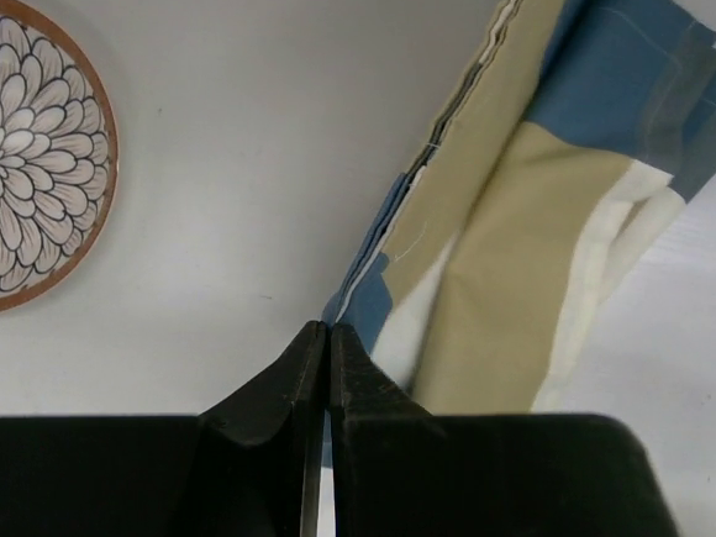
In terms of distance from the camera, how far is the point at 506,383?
1.076ft

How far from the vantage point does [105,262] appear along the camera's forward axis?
0.329 metres

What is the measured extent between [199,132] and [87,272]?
0.124m

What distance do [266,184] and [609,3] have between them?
231mm

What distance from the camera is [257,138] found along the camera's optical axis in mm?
328

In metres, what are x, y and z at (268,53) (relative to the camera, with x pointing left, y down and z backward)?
(0.061, -0.145, -0.328)

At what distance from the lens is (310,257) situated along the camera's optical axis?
329 mm

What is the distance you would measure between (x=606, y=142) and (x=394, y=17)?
0.160 metres

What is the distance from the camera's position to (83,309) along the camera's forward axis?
12.99 inches

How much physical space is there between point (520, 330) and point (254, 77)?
0.247 m

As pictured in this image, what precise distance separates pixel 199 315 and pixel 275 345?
57mm

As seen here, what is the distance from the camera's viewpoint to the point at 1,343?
1.084 feet

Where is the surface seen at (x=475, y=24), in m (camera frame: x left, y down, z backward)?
(-0.079, -0.164, -0.328)

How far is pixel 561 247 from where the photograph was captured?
308mm

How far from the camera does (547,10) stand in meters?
0.247

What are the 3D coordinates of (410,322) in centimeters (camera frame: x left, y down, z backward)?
(-3.5, 3.7, -32.7)

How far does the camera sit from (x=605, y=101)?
0.926 ft

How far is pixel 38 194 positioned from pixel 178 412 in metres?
0.177
